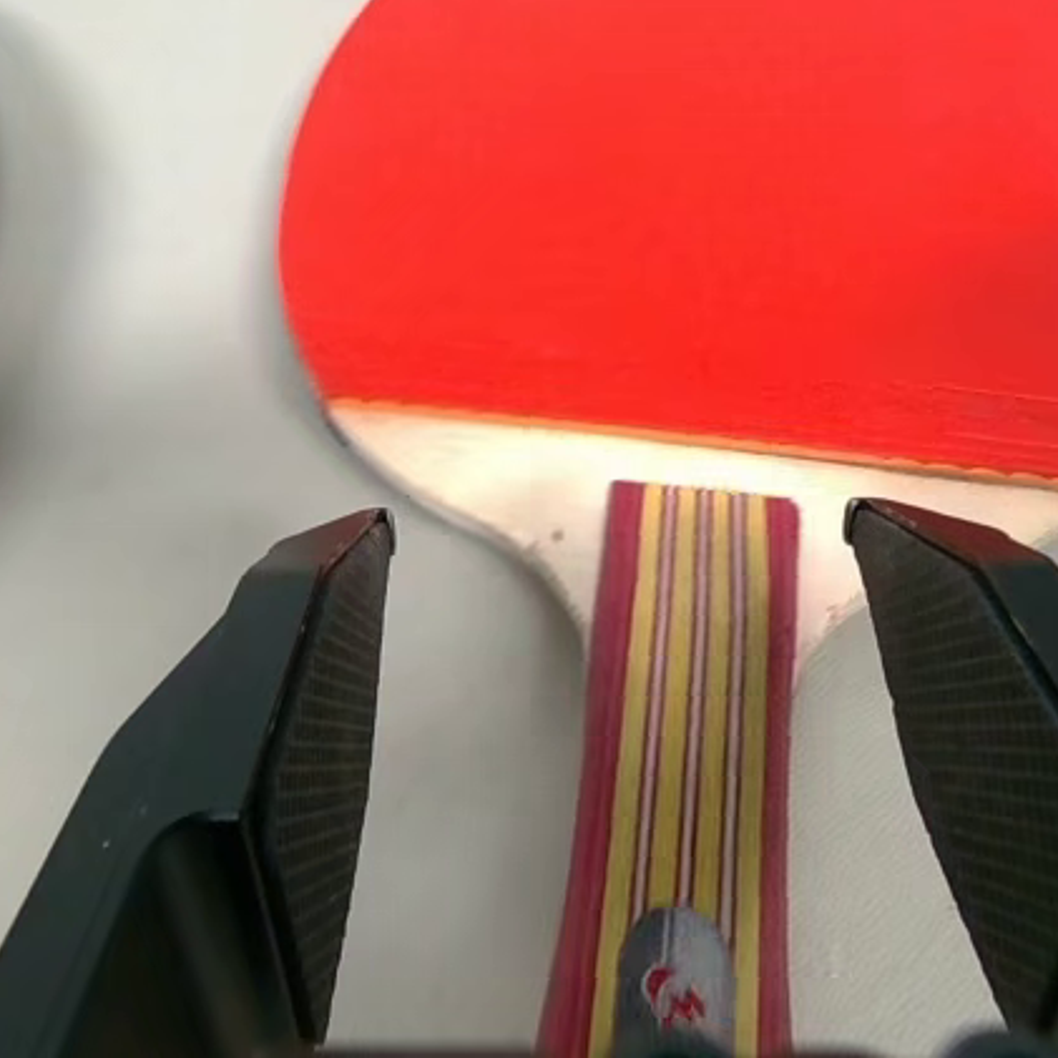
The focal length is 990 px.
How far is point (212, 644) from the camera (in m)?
0.07
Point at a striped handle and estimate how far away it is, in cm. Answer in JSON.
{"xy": [684, 775], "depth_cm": 11.3}
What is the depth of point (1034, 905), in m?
0.07
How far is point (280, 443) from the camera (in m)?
0.17
